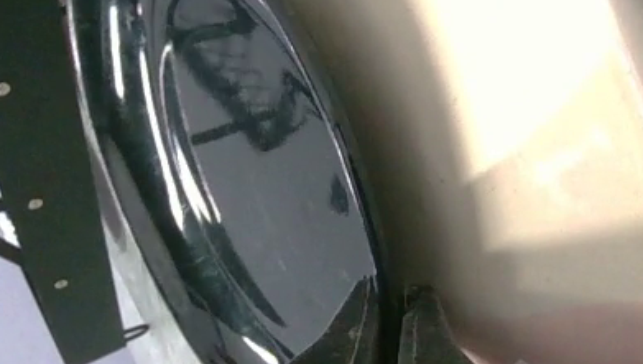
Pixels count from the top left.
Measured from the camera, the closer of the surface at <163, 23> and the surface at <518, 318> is the surface at <518, 318>.
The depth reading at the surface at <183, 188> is twenty-three centimetres.
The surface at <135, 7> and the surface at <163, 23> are one centimetre apart.
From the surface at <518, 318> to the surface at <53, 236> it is forty-one centimetres.
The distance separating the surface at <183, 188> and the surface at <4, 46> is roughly eighteen centimetres.
